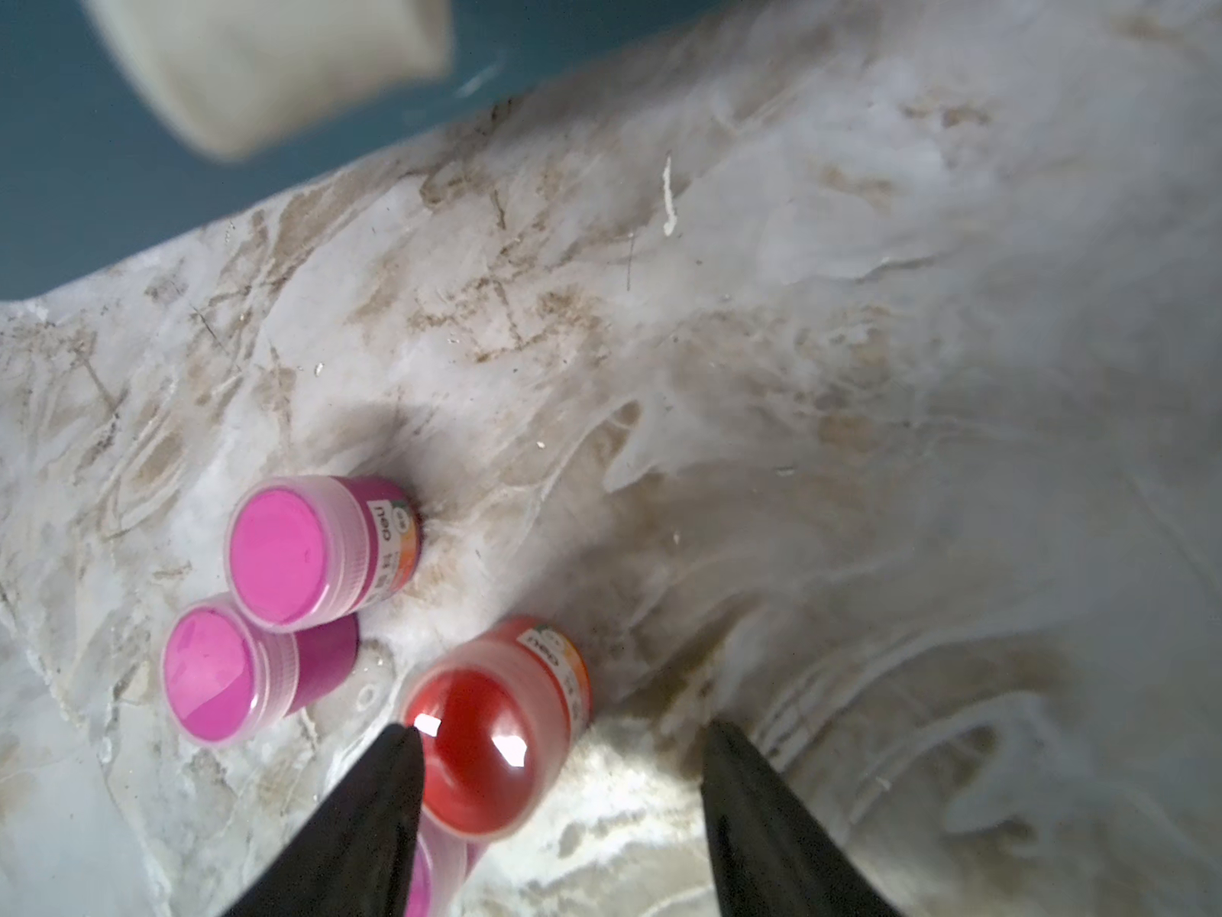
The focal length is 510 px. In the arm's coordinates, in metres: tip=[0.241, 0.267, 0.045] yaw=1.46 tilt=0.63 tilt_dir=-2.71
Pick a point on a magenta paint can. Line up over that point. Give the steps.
Magenta paint can: at (321, 536)
Where the gripper would land: (612, 686)
Error right in the picture: about -0.057 m
Error up in the picture: about 0.034 m
Picture right, in the arm's axes = (cos(yaw), sin(yaw)) = (cos(1.46), sin(1.46)) = (0.111, 0.994)
Picture up, in the arm's axes = (-sin(yaw), cos(yaw)) = (-0.994, 0.111)
Move = error right * picture right + error up * picture up = -0.057 * (0.111, 0.994) + 0.034 * (-0.994, 0.111) = (-0.040, -0.053) m
Target = tip + move = (0.241, 0.267) + (-0.040, -0.053) = (0.201, 0.214) m
Length of the move = sqrt((-0.040)^2 + (-0.053)^2) = 0.066 m
Lined up to begin with (within 0.02 m)? 0.066 >= 0.02, so no
